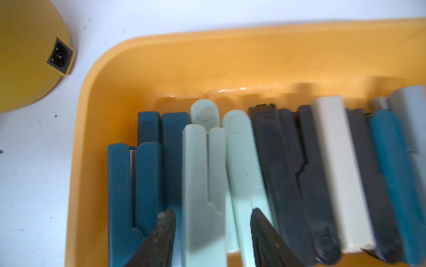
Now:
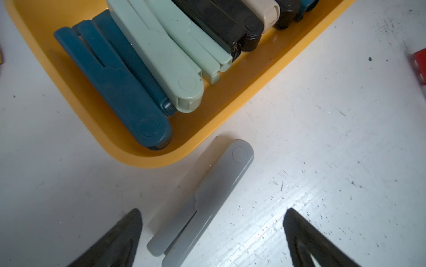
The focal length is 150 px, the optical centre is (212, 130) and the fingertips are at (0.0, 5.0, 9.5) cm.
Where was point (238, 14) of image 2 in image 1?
[315, 221]
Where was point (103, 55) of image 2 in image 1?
[142, 206]
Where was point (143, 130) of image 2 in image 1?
out of view
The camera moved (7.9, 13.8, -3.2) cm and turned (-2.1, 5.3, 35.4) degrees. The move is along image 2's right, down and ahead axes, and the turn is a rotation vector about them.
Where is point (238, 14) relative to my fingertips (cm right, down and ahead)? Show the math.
Same point in image 1: (315, 221)
Lens distortion: small, but non-square pixels can throw off triangulation
Depth by eye ≈ 18.1 cm
Right of the camera ≈ 3.2 cm
Down from the camera ≈ -13.1 cm
From the fingertips = (right, down, depth) - fingertips = (3.2, -13.1, 18.1) - (0.0, 5.0, 9.5) = (3.2, -18.1, 8.6) cm
Between the fingers? no
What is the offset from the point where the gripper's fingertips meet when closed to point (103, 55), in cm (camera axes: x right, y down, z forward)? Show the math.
Same point in image 1: (142, 206)
Lens distortion: small
With the camera's turn undone = (142, 206) rotated by (2.1, -5.3, -35.4) degrees = (184, 232)
Shift in y = 232 - 55 = 177 px
Pixels from centre = 232 - 130 = 102 px
Depth = (focal length * move down - pixels from centre * move ahead) / shift = (150 * 13.8 - 102 * (-3.2)) / 177 = (2070 - (-326.4)) / 177 = 2396.4 / 177 = 13.5 cm
Right of the camera ≈ -9.8 cm
Down from the camera ≈ -6.4 cm
From the fingertips = (right, down, depth) - fingertips = (-9.8, -6.4, 13.5) - (0.0, 5.0, 9.5) = (-9.8, -11.4, 4.0) cm
Between the fingers? no
